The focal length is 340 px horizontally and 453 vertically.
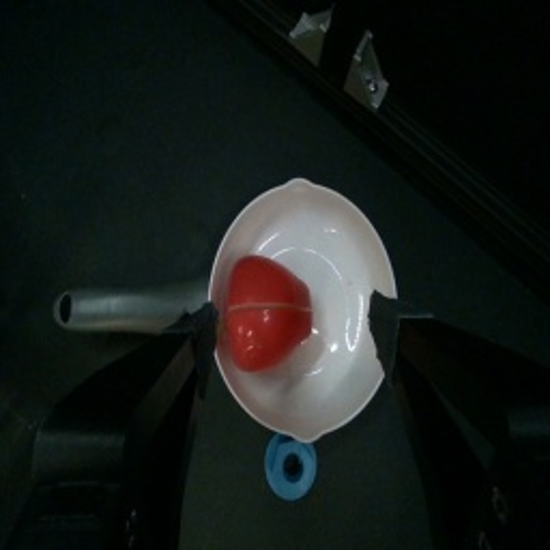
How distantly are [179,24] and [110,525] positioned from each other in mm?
499

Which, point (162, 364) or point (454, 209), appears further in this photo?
point (454, 209)

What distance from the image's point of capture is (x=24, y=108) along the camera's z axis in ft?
1.405

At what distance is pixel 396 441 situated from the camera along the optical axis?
37.6cm

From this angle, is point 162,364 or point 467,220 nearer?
point 162,364

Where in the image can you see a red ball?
[267,312]

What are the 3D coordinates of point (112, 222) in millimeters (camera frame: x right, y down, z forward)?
(-198, -46, 406)

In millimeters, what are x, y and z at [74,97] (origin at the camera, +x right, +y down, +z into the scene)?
(-263, -171, 433)

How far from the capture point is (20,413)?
36.9 centimetres

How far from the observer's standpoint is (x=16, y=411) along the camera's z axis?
1.210 feet

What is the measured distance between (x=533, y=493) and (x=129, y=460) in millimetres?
84

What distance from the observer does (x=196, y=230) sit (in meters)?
0.407

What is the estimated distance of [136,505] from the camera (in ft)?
0.251

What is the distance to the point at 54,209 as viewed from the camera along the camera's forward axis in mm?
407

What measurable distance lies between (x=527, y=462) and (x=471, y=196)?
396mm

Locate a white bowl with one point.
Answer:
(312, 301)

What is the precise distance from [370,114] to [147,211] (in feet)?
0.953

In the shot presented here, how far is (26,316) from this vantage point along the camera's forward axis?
0.385 m

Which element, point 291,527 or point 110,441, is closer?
point 110,441
